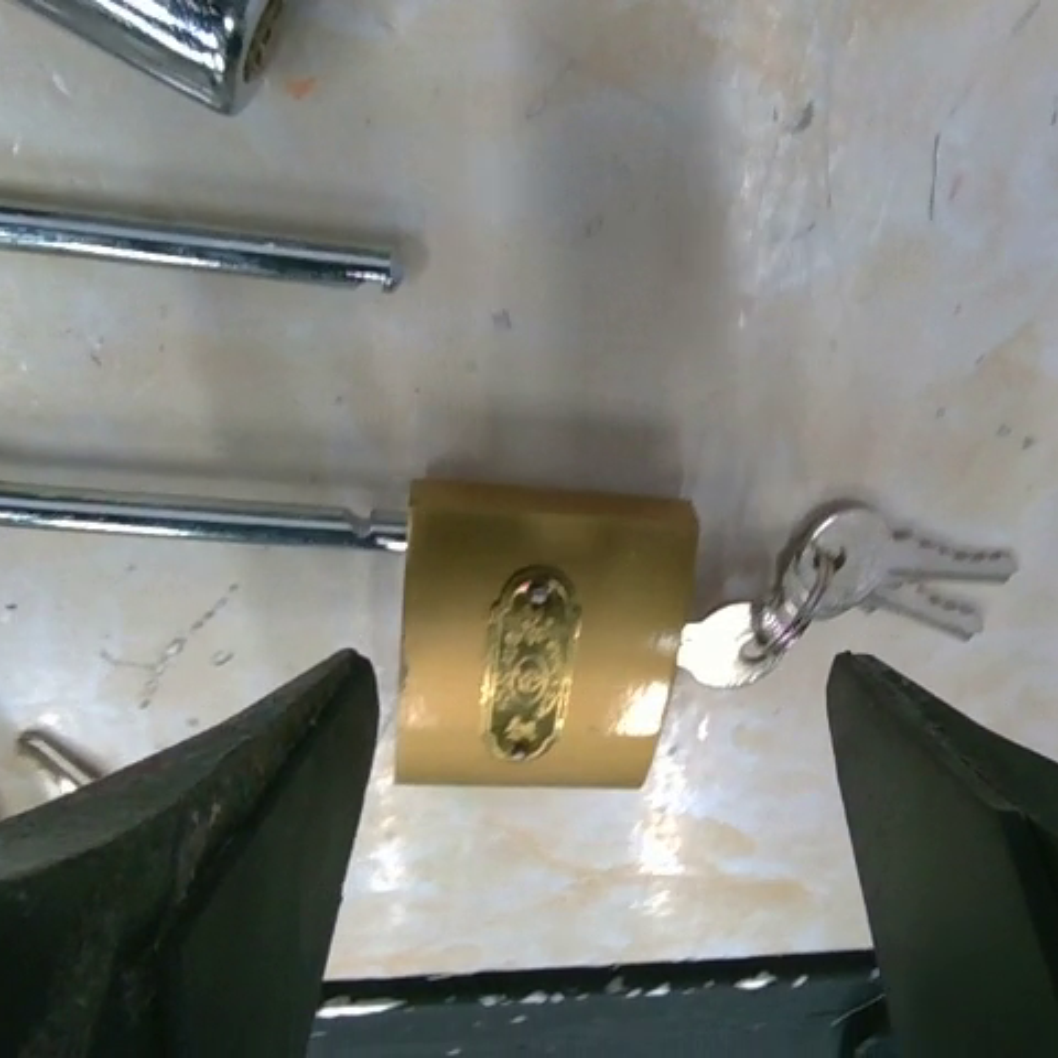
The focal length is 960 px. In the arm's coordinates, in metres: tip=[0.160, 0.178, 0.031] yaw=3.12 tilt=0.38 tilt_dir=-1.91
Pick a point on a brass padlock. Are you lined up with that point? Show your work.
Brass padlock: at (547, 594)
Where the gripper would land: (604, 638)
Gap right in the picture ≈ -0.009 m
Gap up in the picture ≈ 0.009 m
Picture right, in the arm's axes = (cos(yaw), sin(yaw)) = (cos(3.12), sin(3.12)) = (-1.000, 0.022)
Picture up, in the arm's axes = (-sin(yaw), cos(yaw)) = (-0.022, -1.000)
Move = gap right * picture right + gap up * picture up = -0.009 * (-1.000, 0.022) + 0.009 * (-0.022, -1.000) = (0.009, -0.009) m
New position = tip + move = (0.160, 0.178) + (0.009, -0.009) = (0.169, 0.169) m
Length of the move = sqrt(0.009^2 + (-0.009)^2) = 0.013 m
Lined up (within 0.02 m)? 0.013 < 0.02, so yes
